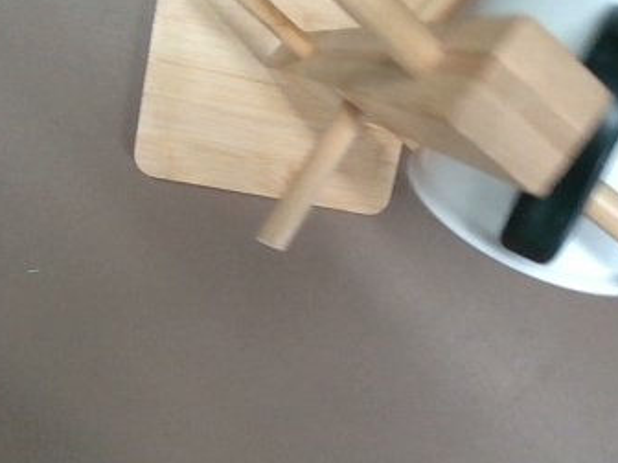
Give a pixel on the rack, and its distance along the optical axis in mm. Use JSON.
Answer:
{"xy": [440, 85], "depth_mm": 147}

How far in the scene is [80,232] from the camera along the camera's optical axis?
463 millimetres

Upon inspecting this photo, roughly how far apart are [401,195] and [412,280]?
2.46 inches

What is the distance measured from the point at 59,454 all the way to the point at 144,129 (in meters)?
0.22

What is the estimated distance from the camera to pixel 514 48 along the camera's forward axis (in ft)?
0.42

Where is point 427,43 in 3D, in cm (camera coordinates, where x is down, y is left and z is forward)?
(-4.2, -2.7, 15.9)

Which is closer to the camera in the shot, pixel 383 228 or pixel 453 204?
pixel 453 204

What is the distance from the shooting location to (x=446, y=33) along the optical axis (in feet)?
0.54

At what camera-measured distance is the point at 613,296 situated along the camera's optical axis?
53.7 cm

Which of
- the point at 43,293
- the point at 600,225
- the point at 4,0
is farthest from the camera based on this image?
the point at 43,293

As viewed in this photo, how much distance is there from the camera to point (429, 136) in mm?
167

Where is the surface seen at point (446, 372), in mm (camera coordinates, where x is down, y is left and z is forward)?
(106, -104, 528)

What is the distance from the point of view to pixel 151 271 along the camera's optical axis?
18.71 inches

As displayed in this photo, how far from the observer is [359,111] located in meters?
0.24

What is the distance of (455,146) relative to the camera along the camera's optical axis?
15.0 centimetres

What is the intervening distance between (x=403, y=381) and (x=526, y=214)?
1.279 ft
